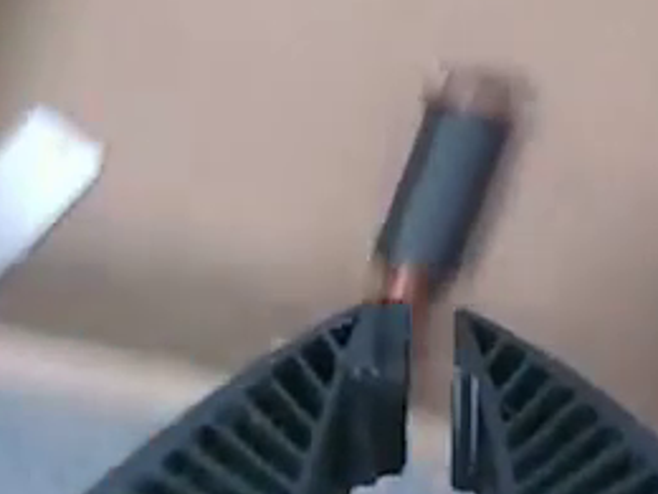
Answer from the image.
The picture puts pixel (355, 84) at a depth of 9.7 in.
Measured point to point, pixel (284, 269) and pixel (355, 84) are 1.7 in apart.
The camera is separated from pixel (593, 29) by 9.9 in.
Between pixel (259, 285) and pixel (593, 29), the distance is 3.7 in.
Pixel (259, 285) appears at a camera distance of 9.3 in.
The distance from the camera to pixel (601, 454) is 4.2 in.
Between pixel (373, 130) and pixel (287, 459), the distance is 5.7 in.
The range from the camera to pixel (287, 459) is 4.3 in.
